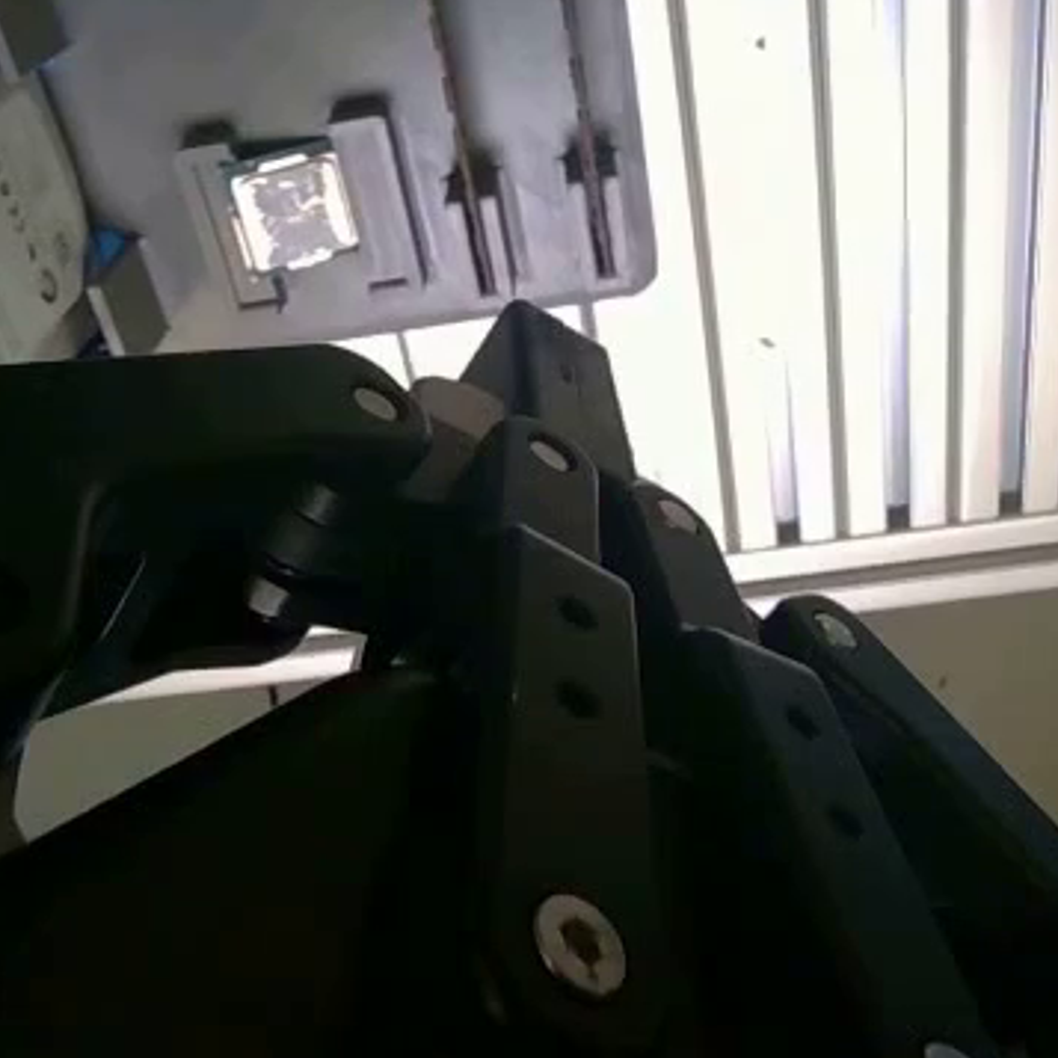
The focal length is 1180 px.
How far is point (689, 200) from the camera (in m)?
0.367
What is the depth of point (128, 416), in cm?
9.3
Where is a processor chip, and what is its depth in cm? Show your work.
Location: (297, 223)
Endpoints: (234, 225), (346, 197)
Size in the image = sqrt((346 - 234)^2 + (225 - 197)^2) = 115 px
Real size: about 3.5 cm
Distance from the camera = focal length * real size / size in the image = 1180 * 3.5 / 115 = 35.9 cm
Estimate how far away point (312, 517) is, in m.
0.106
